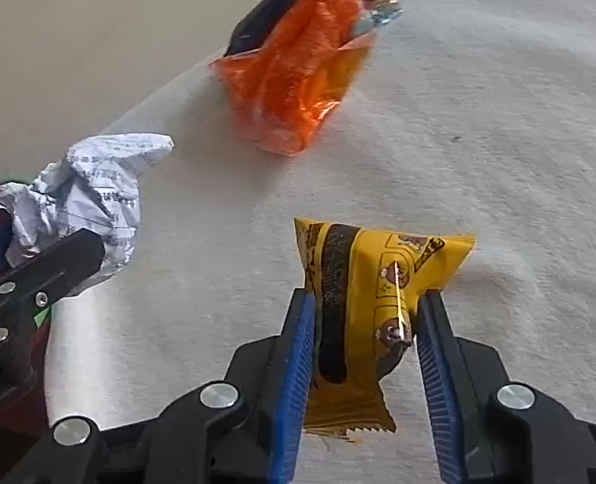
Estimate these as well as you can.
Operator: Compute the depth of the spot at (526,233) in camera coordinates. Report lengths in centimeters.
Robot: 21.7
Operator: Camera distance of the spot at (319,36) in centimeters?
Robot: 27.9
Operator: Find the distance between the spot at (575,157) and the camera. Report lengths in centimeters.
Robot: 22.0
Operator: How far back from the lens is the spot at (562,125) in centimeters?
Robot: 23.2
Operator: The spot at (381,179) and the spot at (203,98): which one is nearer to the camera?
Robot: spot at (381,179)
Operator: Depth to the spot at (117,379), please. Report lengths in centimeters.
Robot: 28.9
